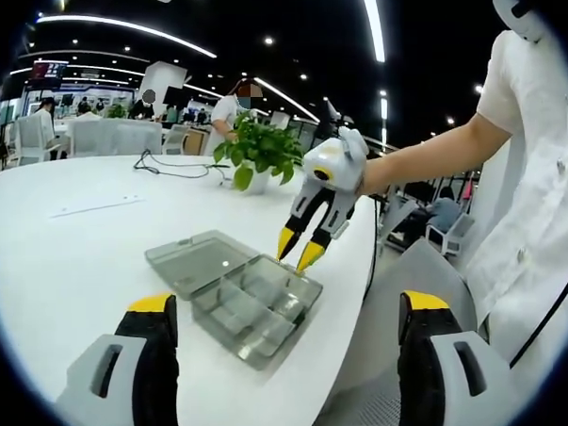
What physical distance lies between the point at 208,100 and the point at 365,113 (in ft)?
14.578

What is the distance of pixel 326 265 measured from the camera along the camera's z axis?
43.8 cm

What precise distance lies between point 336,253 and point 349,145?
345mm

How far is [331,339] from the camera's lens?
0.786 ft

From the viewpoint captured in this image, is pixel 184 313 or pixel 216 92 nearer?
pixel 184 313

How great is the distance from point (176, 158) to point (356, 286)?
3.550ft

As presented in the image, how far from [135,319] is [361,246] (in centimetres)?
62.4

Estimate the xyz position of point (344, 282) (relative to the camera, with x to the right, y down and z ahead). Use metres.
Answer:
(0.128, 0.148, 0.392)

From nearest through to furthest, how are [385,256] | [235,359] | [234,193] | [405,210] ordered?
1. [235,359]
2. [234,193]
3. [405,210]
4. [385,256]

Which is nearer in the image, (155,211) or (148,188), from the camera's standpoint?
(155,211)

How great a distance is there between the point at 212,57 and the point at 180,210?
493.9 cm

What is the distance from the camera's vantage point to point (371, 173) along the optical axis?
11.11 inches

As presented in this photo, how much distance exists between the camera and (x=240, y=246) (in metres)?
0.351

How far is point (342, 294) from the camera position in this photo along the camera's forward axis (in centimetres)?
34.9

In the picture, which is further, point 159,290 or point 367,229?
point 367,229

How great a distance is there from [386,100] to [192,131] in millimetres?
4557

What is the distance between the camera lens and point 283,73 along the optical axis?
3.805 meters

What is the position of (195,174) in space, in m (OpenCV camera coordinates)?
(-0.389, -0.166, 0.801)

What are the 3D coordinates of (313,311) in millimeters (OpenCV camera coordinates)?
(47, 159, 290)

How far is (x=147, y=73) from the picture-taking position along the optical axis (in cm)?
328.0

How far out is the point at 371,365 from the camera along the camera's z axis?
0.625ft

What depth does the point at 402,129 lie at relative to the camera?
4254 mm

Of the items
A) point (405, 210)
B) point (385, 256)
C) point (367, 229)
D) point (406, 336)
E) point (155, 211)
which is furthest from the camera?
point (385, 256)
